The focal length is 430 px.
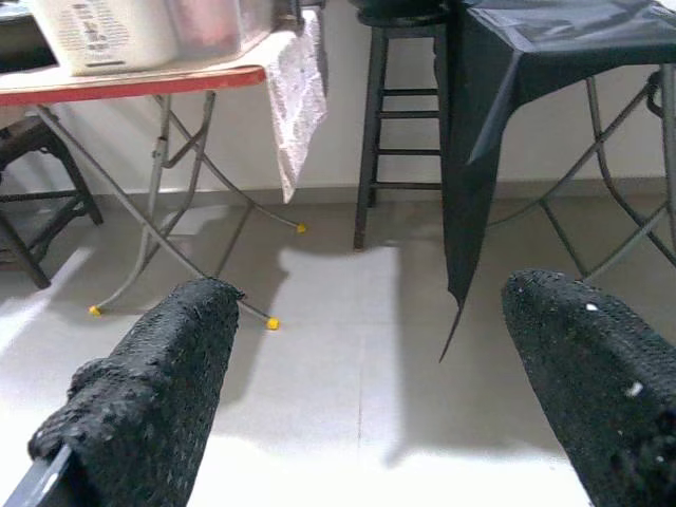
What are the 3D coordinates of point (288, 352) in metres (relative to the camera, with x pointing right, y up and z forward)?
(-0.141, -0.254, 1.120)

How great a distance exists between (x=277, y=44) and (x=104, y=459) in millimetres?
754

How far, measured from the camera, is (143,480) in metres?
0.063

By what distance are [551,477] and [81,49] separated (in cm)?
111.3

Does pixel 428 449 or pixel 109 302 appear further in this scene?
pixel 109 302

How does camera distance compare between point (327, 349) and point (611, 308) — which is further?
point (327, 349)

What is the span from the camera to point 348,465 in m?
0.896

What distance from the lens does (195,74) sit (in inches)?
23.77

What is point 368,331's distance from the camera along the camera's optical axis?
1160 millimetres

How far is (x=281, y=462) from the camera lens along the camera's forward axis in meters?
0.906

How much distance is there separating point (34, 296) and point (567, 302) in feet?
5.264

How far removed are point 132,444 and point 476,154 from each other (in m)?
0.605

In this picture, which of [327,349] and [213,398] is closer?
[213,398]

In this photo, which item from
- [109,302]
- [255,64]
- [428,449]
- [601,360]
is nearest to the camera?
[601,360]

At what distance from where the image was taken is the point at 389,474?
0.877 metres

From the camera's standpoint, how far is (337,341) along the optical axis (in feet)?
3.740

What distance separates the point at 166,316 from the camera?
0.248 ft

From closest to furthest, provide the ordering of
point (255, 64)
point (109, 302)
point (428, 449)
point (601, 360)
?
point (601, 360) → point (255, 64) → point (428, 449) → point (109, 302)

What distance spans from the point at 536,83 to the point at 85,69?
650 millimetres

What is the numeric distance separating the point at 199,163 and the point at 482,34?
0.903m

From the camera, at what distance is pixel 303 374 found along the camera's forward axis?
3.499 feet

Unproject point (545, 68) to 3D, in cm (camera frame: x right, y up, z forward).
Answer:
(26.4, 24.3, 56.3)

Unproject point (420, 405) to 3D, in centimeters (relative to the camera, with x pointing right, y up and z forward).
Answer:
(17.7, -34.5, 99.0)
